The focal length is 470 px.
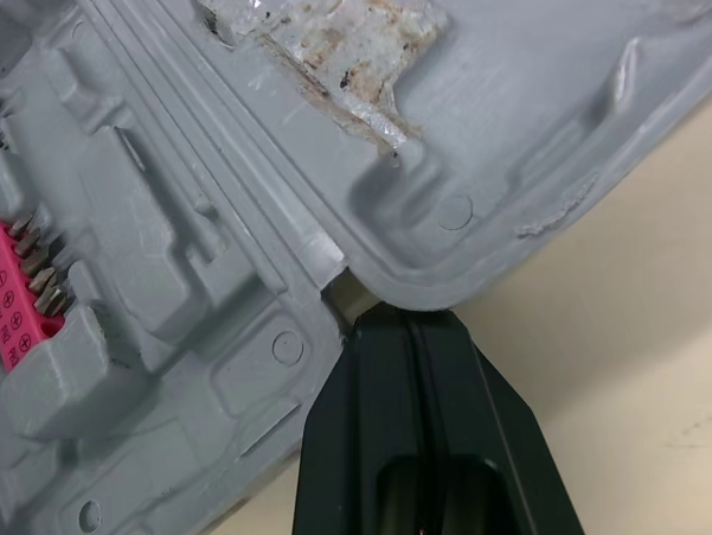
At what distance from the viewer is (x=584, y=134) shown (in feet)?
0.277

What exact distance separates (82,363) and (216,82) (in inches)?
2.90

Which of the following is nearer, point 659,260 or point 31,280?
point 659,260

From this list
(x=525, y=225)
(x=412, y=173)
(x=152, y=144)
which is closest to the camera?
(x=525, y=225)

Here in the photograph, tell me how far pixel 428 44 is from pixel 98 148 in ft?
0.289

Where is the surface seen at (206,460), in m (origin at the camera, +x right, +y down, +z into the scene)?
(-0.033, 0.043, 0.104)

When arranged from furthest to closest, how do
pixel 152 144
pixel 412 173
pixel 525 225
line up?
pixel 152 144 > pixel 412 173 > pixel 525 225

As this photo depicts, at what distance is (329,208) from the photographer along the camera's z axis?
0.303 ft

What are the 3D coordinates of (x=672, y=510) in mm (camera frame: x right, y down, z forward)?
(63, 49, 93)

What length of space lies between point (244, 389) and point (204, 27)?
91 mm

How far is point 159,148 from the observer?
0.397 ft

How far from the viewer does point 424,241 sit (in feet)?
0.309

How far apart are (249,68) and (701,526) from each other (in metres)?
0.135

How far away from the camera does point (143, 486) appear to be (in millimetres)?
110

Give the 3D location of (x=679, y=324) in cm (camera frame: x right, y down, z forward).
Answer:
(7.1, 1.2, 10.2)

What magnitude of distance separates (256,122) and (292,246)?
0.030 m

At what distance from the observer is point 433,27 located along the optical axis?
11.1cm

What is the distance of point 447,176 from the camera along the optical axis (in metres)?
0.098

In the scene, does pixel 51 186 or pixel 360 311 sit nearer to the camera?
pixel 360 311

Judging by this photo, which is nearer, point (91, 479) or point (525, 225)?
point (525, 225)

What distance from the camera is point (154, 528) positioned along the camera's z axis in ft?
0.343

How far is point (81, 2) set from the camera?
0.144 meters

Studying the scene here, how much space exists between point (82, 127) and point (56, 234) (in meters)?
0.033
